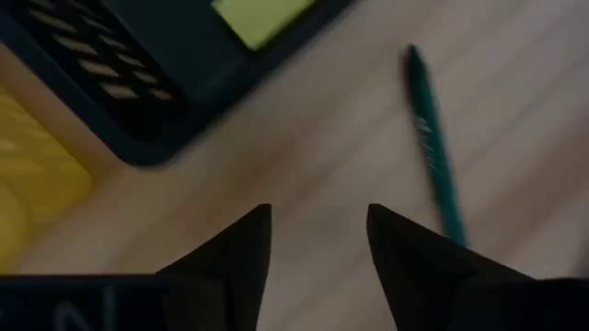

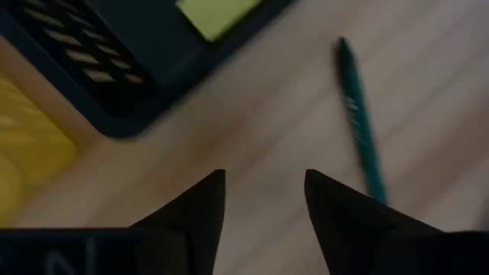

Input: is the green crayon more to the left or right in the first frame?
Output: right
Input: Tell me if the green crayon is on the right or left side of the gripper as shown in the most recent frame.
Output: right
